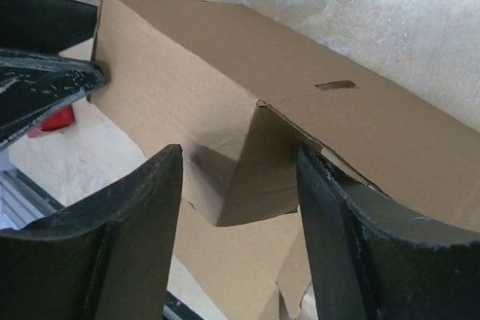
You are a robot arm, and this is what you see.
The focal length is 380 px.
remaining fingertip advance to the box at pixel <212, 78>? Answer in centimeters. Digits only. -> 1.1
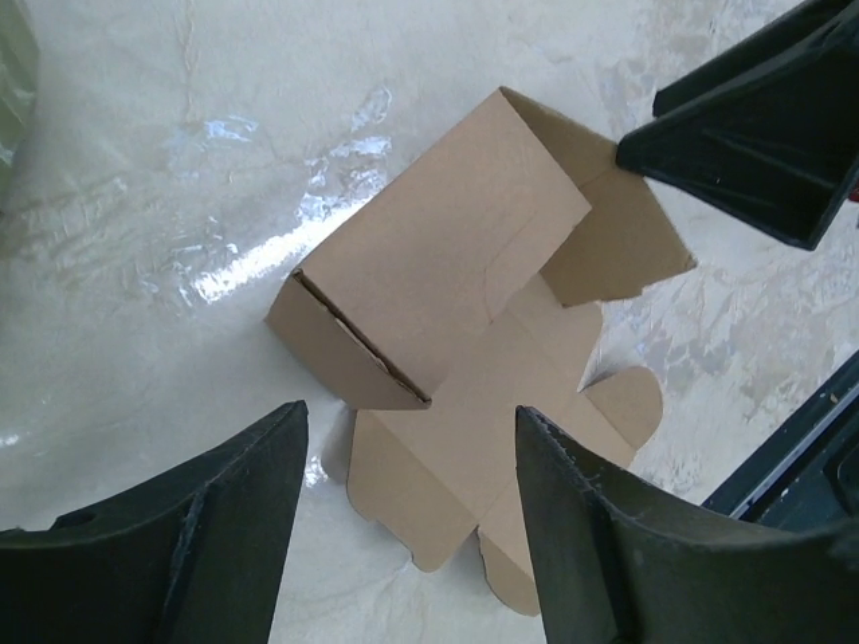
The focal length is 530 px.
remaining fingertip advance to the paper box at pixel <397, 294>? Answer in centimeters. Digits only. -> 4.4
